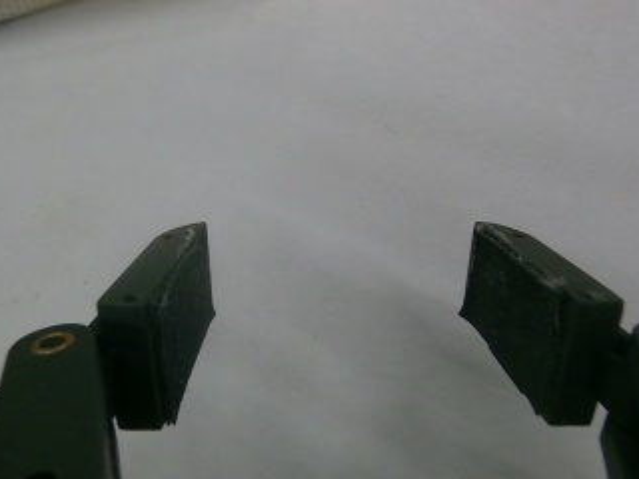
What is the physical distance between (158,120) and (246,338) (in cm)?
9.9

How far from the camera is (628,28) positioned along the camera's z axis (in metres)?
0.168

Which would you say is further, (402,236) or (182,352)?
(402,236)

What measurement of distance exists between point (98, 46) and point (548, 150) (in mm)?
197

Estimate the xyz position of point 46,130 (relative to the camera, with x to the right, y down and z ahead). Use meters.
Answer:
(-0.113, -0.045, 0.178)

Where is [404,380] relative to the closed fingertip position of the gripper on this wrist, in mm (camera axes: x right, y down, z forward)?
(16, 32, 6)

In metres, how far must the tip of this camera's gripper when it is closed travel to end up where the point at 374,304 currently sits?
0.024

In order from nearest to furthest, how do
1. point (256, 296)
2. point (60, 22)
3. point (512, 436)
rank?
point (512, 436)
point (256, 296)
point (60, 22)

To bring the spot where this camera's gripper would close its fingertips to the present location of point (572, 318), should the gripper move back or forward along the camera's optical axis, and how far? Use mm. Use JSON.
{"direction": "back", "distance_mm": 45}

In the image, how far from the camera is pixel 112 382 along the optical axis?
0.067m

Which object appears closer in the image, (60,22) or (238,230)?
(238,230)

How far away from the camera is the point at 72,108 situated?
0.182m

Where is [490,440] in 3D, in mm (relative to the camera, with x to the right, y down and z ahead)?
(43, 51, 110)

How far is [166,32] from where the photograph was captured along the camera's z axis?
198 mm

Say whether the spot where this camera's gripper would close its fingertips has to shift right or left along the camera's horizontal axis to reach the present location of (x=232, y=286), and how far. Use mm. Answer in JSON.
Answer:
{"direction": "left", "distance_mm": 35}

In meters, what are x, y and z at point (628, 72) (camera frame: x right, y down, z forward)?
(0.113, -0.061, 0.159)

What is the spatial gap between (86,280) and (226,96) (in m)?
0.088

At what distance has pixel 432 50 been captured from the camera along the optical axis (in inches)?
6.90

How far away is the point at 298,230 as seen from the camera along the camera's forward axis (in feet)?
0.474

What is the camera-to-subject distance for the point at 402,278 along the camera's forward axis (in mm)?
133

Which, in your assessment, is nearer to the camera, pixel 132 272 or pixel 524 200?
pixel 132 272

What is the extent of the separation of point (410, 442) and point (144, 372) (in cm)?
7.5

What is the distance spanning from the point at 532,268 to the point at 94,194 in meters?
0.149

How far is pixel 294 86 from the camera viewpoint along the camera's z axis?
0.174 metres

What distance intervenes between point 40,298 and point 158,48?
0.119m

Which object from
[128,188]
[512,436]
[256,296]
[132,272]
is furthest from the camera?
[128,188]

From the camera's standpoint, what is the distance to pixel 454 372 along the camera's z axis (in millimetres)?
118
